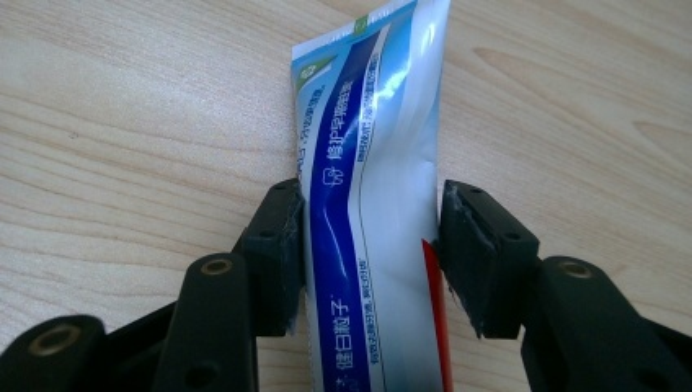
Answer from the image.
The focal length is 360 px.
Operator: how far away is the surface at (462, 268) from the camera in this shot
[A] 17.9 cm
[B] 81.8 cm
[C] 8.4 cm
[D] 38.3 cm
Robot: C
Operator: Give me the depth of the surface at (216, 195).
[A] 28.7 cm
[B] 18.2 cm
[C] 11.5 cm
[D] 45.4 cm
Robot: C
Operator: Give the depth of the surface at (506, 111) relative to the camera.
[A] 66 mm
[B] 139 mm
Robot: B
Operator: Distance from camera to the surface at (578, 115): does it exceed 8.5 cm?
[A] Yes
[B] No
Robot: A
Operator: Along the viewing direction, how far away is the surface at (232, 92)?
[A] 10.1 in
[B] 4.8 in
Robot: B
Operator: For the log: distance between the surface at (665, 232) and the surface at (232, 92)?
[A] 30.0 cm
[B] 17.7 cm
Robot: B
